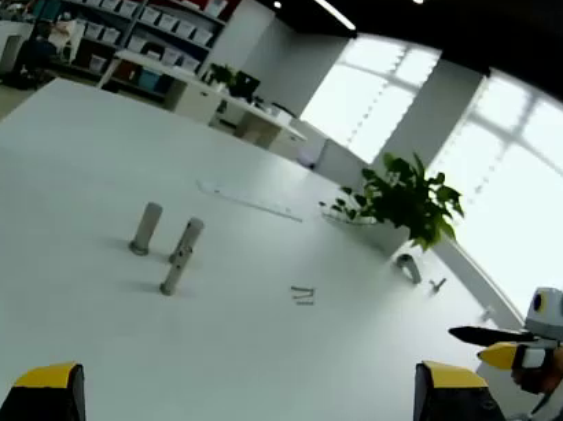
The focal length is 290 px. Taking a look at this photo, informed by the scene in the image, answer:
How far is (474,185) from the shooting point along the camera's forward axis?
2.285m

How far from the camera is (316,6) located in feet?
14.309

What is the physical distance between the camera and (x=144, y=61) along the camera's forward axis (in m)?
2.612

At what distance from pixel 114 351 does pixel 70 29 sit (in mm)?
4560

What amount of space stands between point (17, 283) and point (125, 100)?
0.858 meters

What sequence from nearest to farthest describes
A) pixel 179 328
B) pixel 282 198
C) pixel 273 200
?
pixel 179 328 < pixel 273 200 < pixel 282 198

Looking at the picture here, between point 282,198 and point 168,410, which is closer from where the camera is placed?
point 168,410

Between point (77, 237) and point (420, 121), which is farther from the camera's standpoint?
point (420, 121)

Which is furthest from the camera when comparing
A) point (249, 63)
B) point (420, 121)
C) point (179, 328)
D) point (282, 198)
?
point (249, 63)

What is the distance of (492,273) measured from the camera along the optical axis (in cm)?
197.6

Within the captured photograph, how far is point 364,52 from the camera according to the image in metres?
3.822

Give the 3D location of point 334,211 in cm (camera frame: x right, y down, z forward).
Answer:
(19.2, 0.3, 104.6)

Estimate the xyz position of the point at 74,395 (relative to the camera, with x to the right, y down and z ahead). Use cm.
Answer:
(-6.7, 6.1, 6.3)

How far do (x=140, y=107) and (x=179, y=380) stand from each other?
2.978ft

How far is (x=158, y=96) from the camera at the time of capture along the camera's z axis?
4.387 m

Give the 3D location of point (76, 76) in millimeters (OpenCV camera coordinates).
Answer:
(-3287, -2389, 3596)

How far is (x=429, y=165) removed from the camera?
2.635m

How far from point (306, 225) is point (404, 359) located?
41.1 centimetres

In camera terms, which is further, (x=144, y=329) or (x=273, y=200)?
(x=273, y=200)

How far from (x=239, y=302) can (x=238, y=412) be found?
153 millimetres

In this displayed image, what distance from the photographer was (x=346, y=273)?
0.633 metres

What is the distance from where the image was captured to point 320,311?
0.441m

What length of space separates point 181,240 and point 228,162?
20.91 inches
